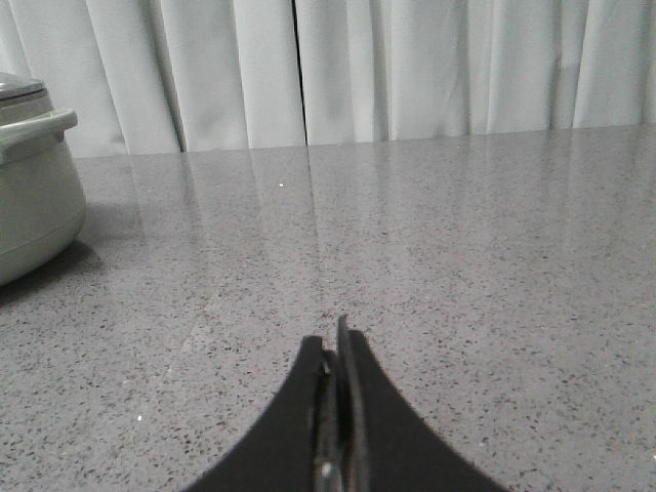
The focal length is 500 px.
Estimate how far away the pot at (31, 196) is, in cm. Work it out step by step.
Physical span ~ 14.2 cm
Edges: (43, 84), (43, 263)
Apparent span = 263 - 84 = 179 px
Depth = focal length * physical span / apparent span = 500 * 14.2 / 179 = 39.7 cm
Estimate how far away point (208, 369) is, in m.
0.276
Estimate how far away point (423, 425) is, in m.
0.077
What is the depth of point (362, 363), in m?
0.096
